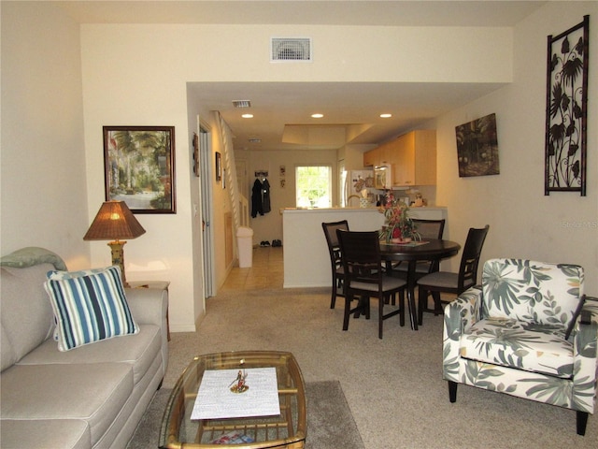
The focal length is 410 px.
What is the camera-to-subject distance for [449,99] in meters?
4.39

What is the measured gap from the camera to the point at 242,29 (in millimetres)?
3518

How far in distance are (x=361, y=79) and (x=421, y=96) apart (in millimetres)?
949

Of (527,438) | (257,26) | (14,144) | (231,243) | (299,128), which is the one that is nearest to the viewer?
(527,438)

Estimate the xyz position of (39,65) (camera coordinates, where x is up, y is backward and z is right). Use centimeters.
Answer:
(105, -274, -173)

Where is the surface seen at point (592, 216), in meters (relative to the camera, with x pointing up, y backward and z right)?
(0.05, -2.81, 2.01)

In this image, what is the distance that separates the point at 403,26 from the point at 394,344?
271 cm

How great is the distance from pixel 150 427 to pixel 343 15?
126 inches

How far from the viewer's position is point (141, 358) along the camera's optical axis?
2.11 meters

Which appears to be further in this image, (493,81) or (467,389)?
(493,81)

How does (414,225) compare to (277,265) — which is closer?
(414,225)

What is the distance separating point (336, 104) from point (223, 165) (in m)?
2.07

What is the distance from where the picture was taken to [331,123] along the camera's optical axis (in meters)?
5.80

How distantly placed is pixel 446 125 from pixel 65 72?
413 centimetres

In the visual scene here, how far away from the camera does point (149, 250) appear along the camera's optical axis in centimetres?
368

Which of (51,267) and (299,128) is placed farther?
(299,128)

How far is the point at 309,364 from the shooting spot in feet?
9.73

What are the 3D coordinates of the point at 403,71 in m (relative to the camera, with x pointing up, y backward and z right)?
(1.35, -3.63, 0.92)

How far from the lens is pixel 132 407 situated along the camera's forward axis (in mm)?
1965

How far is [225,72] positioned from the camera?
354 cm

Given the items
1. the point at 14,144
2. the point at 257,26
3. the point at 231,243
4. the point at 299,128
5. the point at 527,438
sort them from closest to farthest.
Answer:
the point at 527,438 → the point at 14,144 → the point at 257,26 → the point at 231,243 → the point at 299,128

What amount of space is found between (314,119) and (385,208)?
73.2 inches

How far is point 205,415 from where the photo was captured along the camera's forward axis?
5.49 feet
